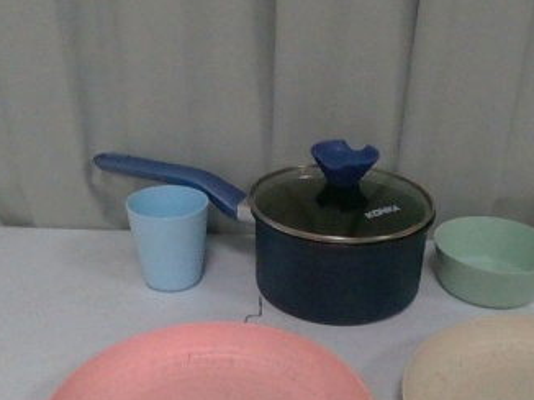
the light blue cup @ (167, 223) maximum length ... 10.1 cm
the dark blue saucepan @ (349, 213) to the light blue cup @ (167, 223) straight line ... 16.0 cm
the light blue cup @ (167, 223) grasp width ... 6.6 cm
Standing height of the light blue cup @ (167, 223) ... 8.4 cm
